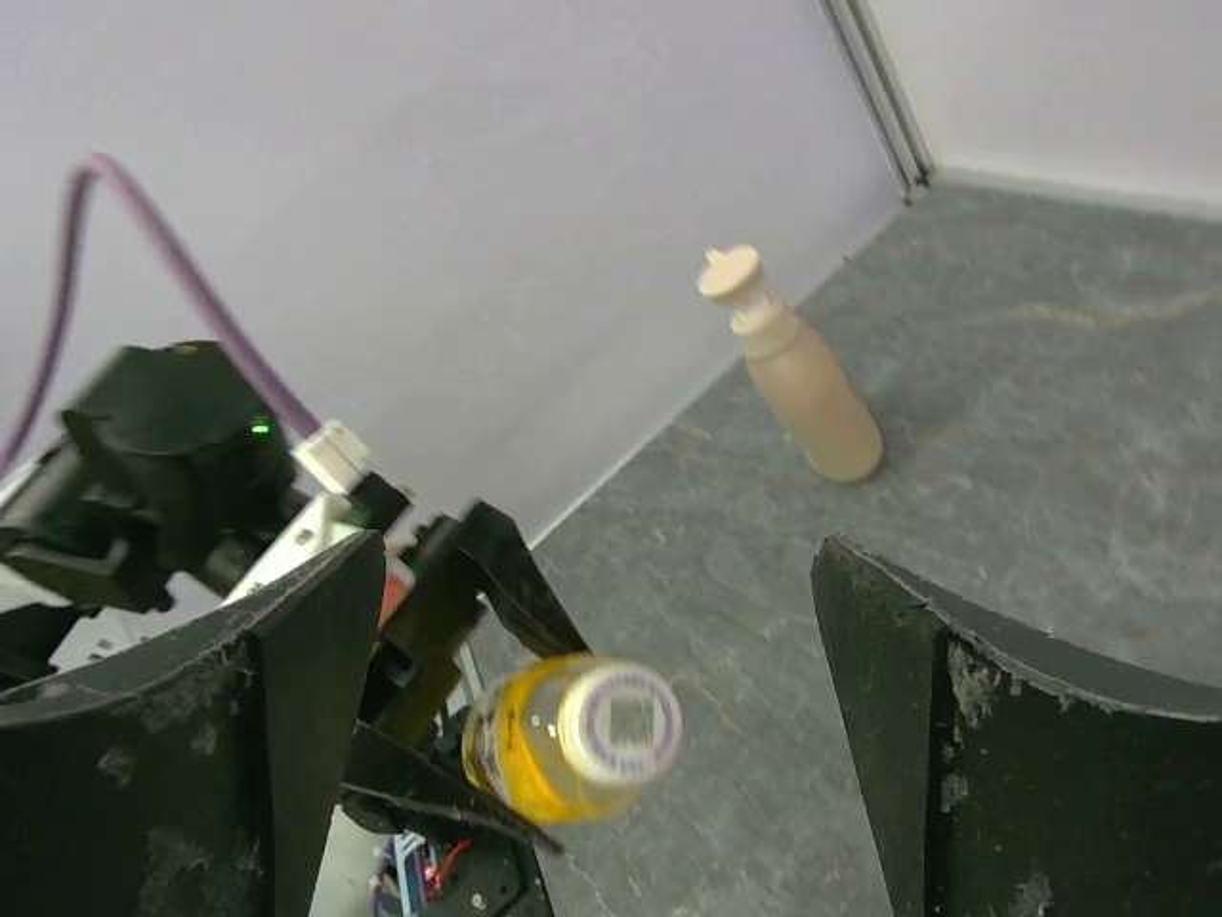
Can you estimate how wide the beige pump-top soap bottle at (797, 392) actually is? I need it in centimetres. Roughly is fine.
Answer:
Roughly 6cm.
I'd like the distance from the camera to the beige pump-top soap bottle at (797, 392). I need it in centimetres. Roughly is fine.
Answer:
Roughly 55cm.
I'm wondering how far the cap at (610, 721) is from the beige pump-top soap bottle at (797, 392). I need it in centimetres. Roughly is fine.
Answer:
Roughly 40cm.
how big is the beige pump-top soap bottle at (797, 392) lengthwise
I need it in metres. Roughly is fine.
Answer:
Roughly 0.22m.
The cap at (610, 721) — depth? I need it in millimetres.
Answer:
Roughly 191mm.
